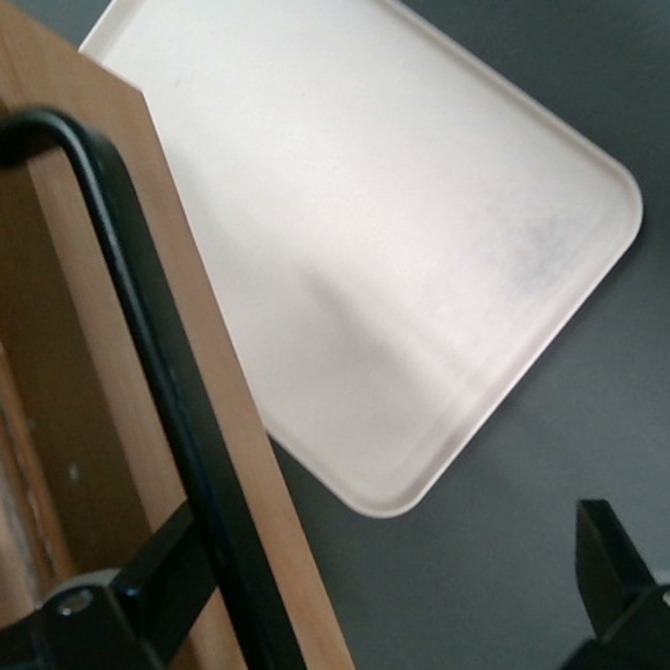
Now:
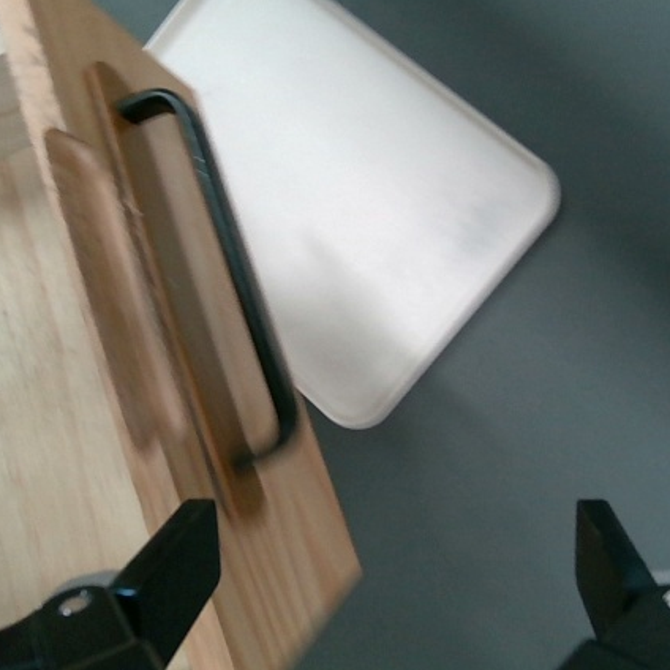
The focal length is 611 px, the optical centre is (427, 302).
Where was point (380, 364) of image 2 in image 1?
[410, 431]
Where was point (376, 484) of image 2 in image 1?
[410, 586]
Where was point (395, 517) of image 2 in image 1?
[436, 628]
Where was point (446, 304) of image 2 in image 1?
[496, 354]
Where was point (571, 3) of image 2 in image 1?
out of view
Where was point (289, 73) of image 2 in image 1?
[283, 53]
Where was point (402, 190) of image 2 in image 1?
[434, 205]
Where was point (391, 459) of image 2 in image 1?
[428, 554]
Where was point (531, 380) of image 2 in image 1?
[610, 452]
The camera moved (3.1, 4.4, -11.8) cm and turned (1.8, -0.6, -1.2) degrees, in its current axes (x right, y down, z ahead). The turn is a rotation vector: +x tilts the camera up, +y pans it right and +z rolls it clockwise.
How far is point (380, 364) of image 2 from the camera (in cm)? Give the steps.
Same point in image 1: (410, 431)
Lens distortion: small
Without the rotation = (410, 431) rotated by (-1.8, 0.6, 1.2) degrees = (413, 451)
Parallax in y = 451 - 364 = 87 px
Pixels from centre = 451 - 302 = 149 px
Depth = (focal length * move down - pixels from centre * move ahead) / parallax = (611 * 4.4 - 149 * (-11.8)) / 87 = (2688.4 - (-1758.2)) / 87 = 4446.6 / 87 = 51.1 cm
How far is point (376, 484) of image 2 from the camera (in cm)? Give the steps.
Same point in image 1: (410, 586)
Lens distortion: small
Without the rotation = (410, 586) rotated by (-1.8, 0.6, 1.2) degrees = (410, 609)
Parallax in y = 609 - 484 = 125 px
Pixels from centre = 609 - 302 = 307 px
Depth = (focal length * move down - pixels from centre * move ahead) / parallax = (611 * 4.4 - 307 * (-11.8)) / 125 = (2688.4 - (-3622.6)) / 125 = 6311 / 125 = 50.5 cm
